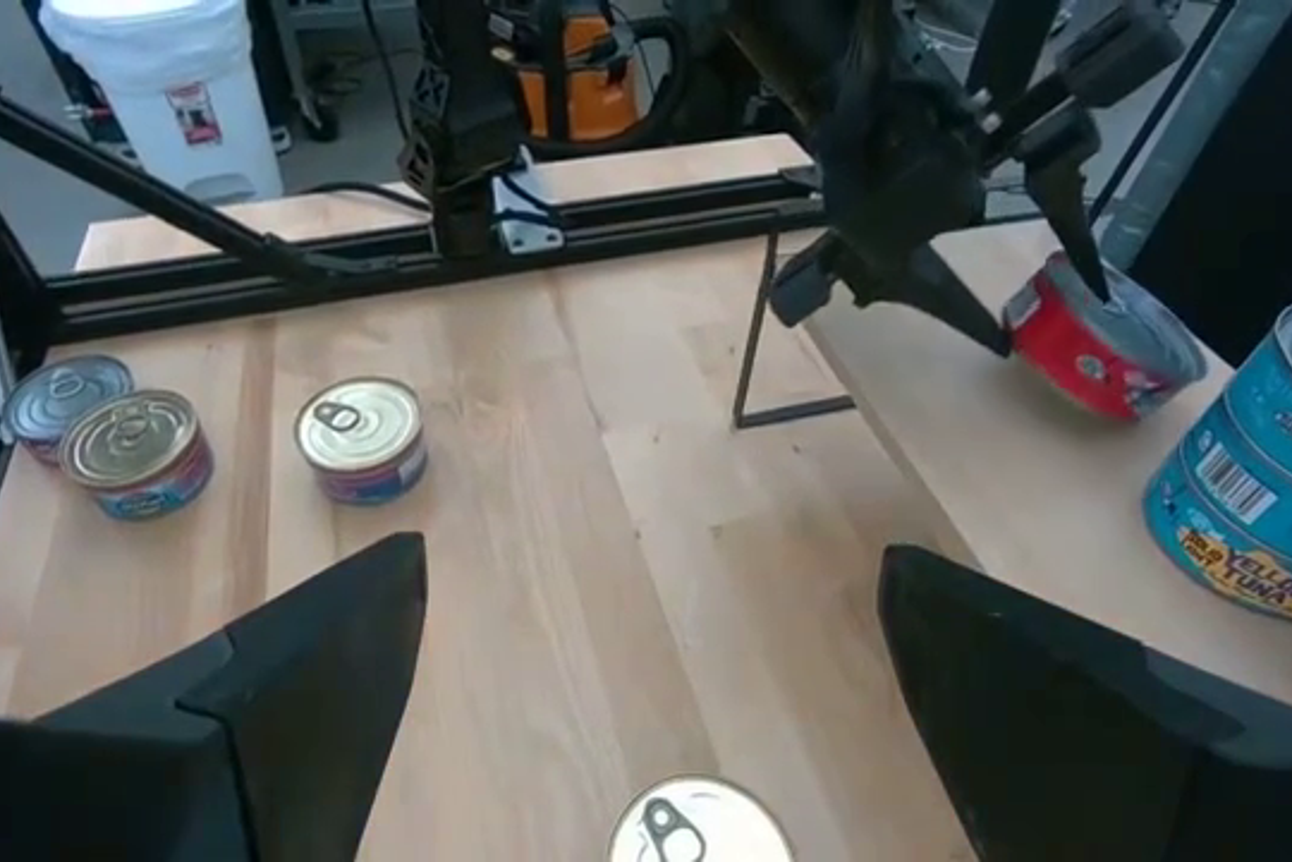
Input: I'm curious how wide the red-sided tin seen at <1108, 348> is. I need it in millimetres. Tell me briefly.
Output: Best guess: 79 mm.
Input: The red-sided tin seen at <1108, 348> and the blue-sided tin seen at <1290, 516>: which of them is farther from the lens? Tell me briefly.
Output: The red-sided tin, by depth.
